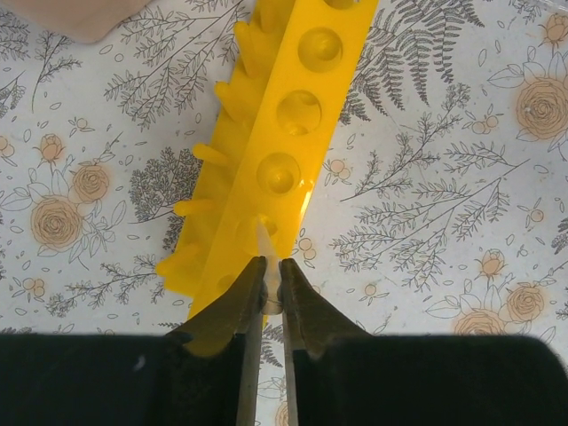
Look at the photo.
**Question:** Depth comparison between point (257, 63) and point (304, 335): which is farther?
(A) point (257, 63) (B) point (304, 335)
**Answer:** (A) point (257, 63)

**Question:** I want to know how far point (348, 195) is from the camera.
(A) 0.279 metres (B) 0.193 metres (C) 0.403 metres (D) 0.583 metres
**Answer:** (A) 0.279 metres

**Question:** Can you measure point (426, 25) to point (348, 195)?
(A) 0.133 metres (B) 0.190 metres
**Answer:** (A) 0.133 metres

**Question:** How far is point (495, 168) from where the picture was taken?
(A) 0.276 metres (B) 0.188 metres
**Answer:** (A) 0.276 metres

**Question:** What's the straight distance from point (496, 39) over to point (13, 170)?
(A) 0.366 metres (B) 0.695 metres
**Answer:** (A) 0.366 metres

